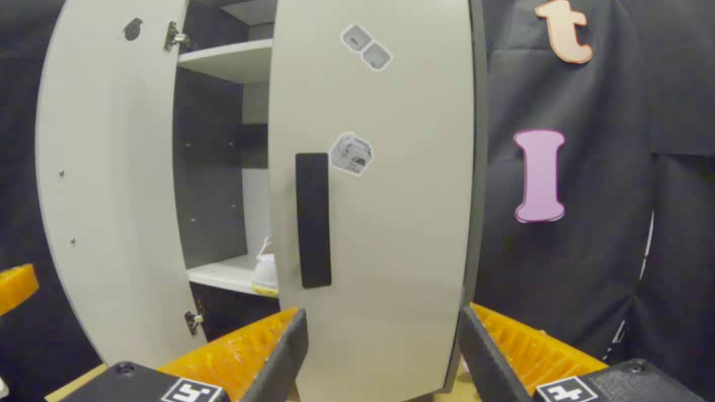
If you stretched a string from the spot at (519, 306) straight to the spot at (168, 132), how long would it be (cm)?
Roughly 111.3 centimeters in a straight line.
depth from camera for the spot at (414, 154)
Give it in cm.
It's 36.3 centimeters away.
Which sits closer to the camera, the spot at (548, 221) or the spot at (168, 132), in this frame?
Closer: the spot at (168, 132)
